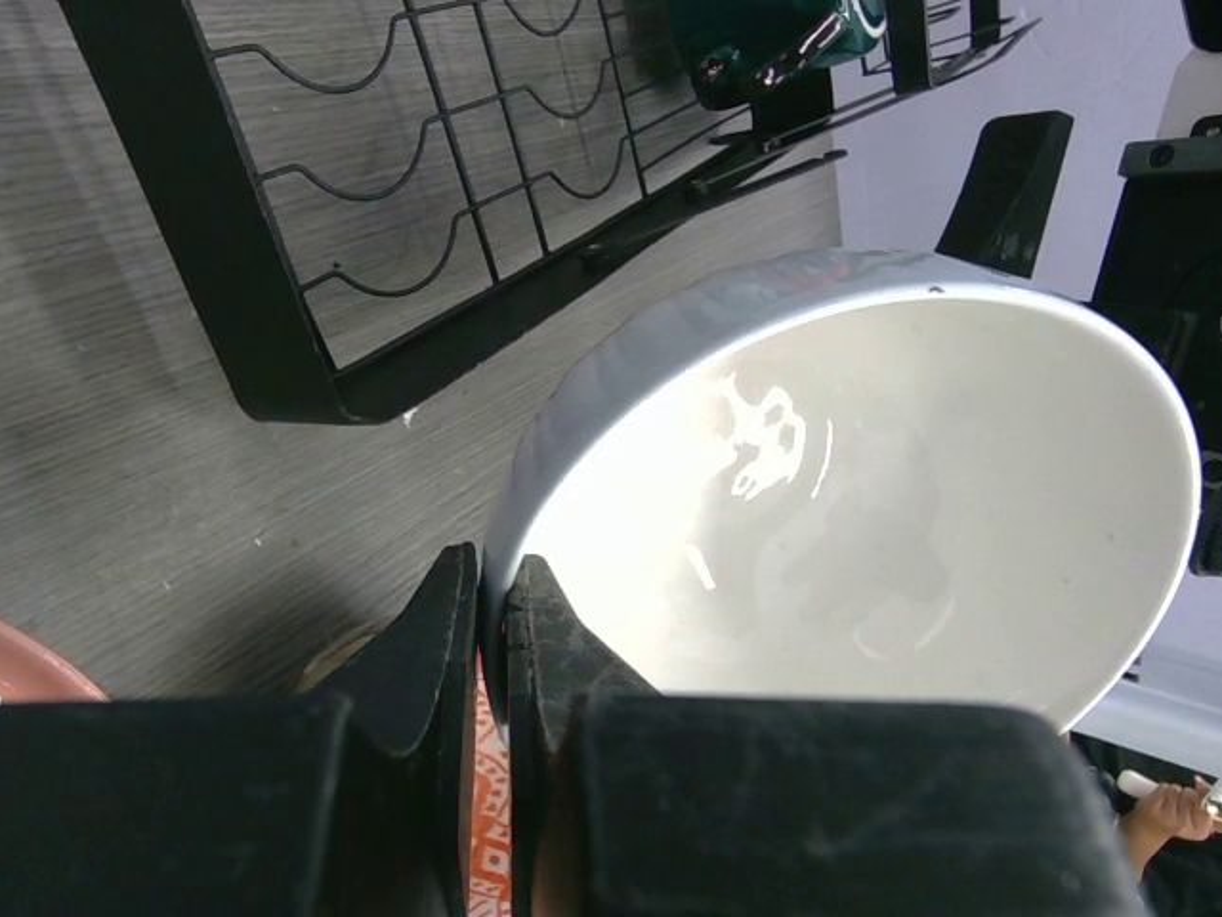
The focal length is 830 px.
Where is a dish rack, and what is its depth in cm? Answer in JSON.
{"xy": [386, 234], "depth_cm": 31.7}
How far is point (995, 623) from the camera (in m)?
0.162
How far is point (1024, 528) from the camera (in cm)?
15.3
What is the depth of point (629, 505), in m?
0.155
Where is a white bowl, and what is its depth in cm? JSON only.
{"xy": [854, 491], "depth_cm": 16.5}
